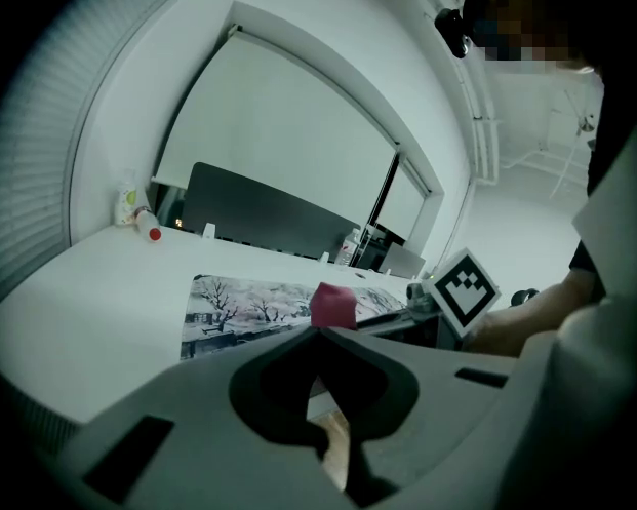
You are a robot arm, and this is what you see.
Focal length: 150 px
1. How far is the surface at x=462, y=243 from me, looking through this camera?
around 2066 mm
2. Which is at a greater distance from the camera, the surface at x=186, y=341 or the surface at x=302, y=135?
the surface at x=302, y=135
3. does the camera sit more than 500 mm from the cloth @ x=333, y=305
Yes or no?
no
